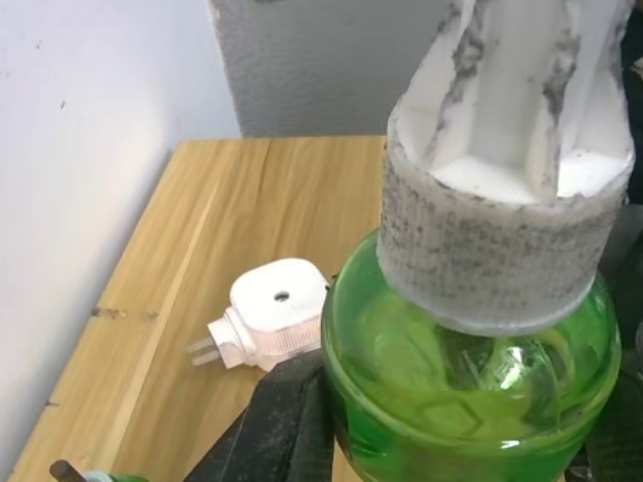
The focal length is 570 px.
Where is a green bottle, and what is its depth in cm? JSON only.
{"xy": [459, 425], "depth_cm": 7.0}
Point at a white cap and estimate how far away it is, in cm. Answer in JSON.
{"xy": [270, 325], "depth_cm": 32.2}
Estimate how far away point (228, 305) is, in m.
0.375
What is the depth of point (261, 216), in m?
0.451
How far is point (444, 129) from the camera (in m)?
0.055
